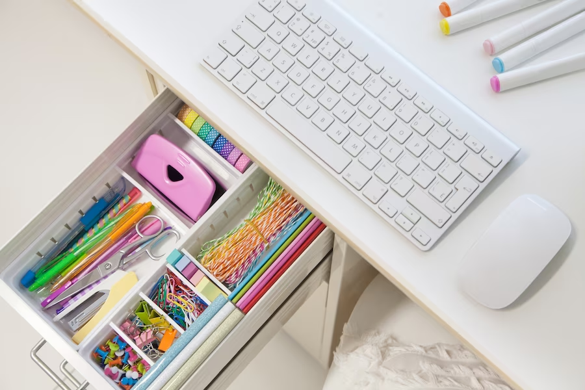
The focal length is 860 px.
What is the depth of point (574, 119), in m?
0.81
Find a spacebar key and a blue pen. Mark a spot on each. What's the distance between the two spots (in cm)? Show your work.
Spacebar key: pixel (309, 136), depth ≈ 80.4 cm
Blue pen: pixel (80, 228), depth ≈ 97.7 cm
Difference across the image ≈ 27.4 cm
Depth difference = 97.7 − 80.4 = 17.3 cm
Straight-line distance = √(difference across the image² + depth difference²) = √(27.4² + 17.3²) = 32.4 cm
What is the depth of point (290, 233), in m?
0.90
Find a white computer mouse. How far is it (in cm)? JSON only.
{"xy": [513, 251], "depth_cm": 75.6}
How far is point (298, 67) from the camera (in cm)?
82.3
